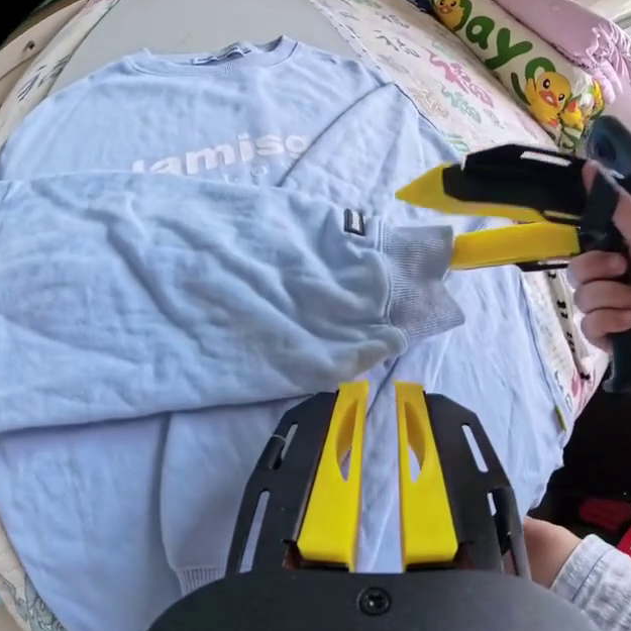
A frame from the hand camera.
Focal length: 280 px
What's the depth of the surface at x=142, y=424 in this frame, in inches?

5.8

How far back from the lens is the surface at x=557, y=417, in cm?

27.2

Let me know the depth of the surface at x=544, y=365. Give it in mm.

291

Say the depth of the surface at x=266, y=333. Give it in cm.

17.3

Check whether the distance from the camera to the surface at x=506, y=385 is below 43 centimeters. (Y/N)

Y

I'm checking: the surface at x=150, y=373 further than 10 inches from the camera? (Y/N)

N

